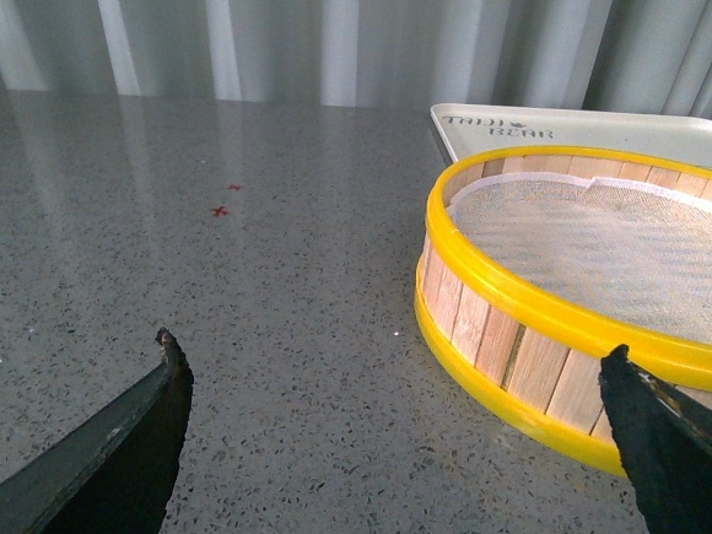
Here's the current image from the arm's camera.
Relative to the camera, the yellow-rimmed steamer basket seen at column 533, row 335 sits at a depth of 192mm.
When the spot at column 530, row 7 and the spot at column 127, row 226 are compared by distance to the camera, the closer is the spot at column 127, row 226.
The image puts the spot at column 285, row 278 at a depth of 309mm.
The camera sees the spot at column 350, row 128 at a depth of 601mm.
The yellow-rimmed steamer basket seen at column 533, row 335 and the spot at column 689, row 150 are 548mm apart.
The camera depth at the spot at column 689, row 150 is 593mm.
